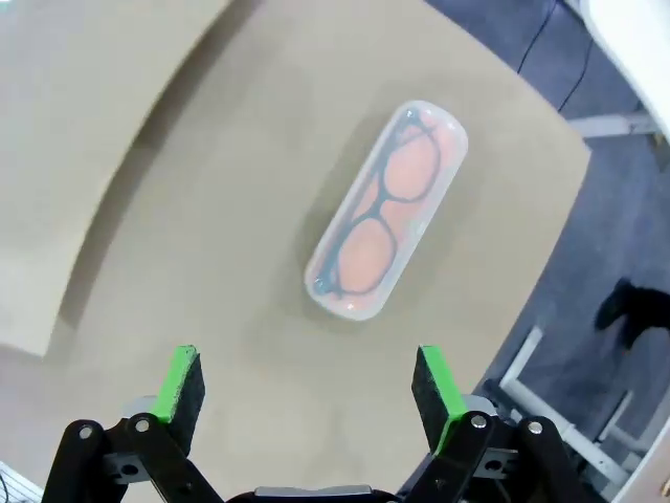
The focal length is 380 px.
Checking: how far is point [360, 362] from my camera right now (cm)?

29.9 centimeters from the camera.

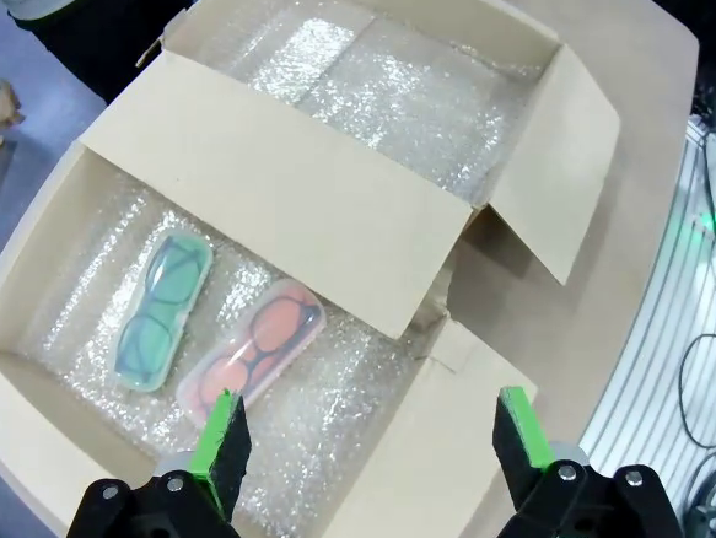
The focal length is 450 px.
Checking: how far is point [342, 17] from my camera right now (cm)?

51.7 centimeters from the camera.

